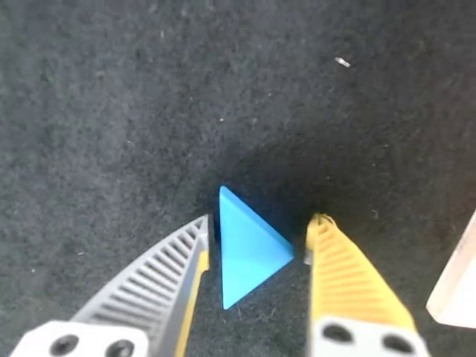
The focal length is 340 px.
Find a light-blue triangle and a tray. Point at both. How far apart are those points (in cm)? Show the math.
Light-blue triangle: at (249, 249), depth ≈ 11.2 cm
Tray: at (455, 291), depth ≈ 11.9 cm
Difference across the image ≈ 7.5 cm
Depth difference = 11.9 - 11.2 = 0.7 cm
Straight-line distance = √(difference across the image² + depth difference²) = √(7.5² + 0.7²) = 7.5 cm
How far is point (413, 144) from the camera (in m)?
0.103
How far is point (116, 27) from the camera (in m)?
0.090
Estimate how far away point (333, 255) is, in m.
0.100
